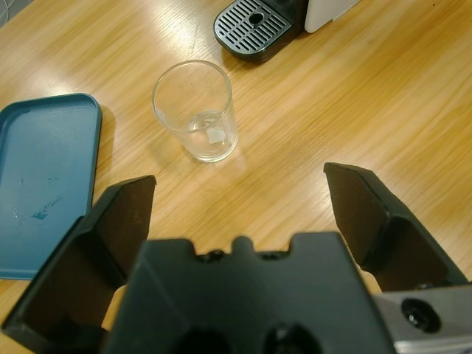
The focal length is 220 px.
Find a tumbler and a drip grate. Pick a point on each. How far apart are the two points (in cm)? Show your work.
Tumbler: pixel (195, 110), depth: about 26.5 cm
Drip grate: pixel (253, 26), depth: about 27.0 cm
Gap across the image: about 12.8 cm
Depth gap = 27.0 - 26.5 = 0.5 cm
Straight-line distance = sqrt(gap across the image^2 + depth gap^2) = sqrt(12.8^2 + 0.5^2) = 12.8 cm
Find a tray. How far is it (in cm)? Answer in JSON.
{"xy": [43, 169], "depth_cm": 28.6}
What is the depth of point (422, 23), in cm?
27.5
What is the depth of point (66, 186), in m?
0.28
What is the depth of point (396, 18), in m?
0.28
